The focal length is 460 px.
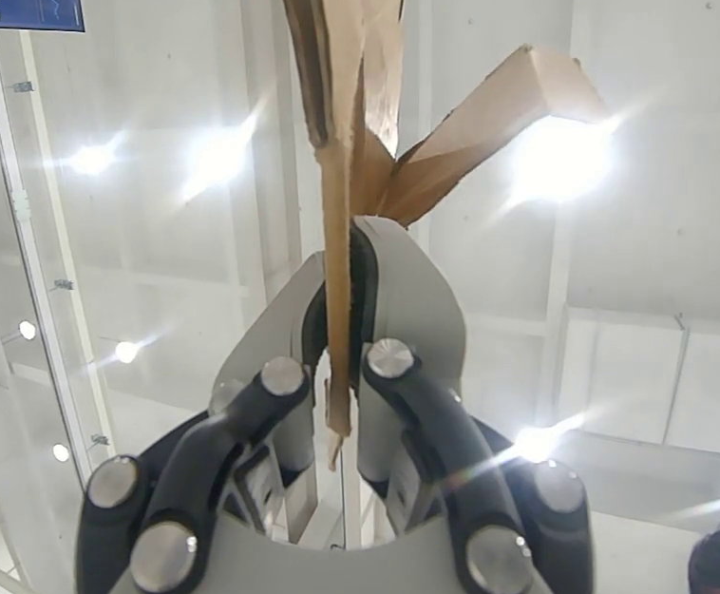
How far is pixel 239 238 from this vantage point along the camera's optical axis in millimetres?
3917

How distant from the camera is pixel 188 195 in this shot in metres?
3.825

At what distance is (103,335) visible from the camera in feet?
15.545

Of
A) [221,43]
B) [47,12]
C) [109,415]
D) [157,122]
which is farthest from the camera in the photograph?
[109,415]

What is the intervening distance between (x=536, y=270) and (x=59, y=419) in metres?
5.138

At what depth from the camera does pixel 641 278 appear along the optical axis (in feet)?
10.867

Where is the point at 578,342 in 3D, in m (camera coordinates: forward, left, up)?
(3.590, -1.694, -0.328)

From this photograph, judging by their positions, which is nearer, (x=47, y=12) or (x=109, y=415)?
(x=47, y=12)

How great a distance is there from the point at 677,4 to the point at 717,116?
721 millimetres

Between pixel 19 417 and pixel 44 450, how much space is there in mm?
480

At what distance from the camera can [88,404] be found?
493.9cm

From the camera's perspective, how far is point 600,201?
3124mm

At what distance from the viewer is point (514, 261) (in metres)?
3.410

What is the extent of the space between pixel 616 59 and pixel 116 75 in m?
3.681

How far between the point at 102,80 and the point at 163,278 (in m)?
1.849

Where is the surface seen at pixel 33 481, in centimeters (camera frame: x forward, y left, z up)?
(530.5, 387.0, -224.0)

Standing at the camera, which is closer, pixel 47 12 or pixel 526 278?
pixel 47 12

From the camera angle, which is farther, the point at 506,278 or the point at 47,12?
the point at 506,278

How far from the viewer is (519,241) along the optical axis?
3.335 metres

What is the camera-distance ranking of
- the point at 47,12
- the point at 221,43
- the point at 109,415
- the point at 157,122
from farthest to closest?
the point at 109,415 → the point at 157,122 → the point at 221,43 → the point at 47,12

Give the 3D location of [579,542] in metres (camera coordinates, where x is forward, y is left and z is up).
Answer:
(0.070, -0.032, -0.035)

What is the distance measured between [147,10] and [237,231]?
188.4 cm

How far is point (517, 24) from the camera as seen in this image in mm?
2735
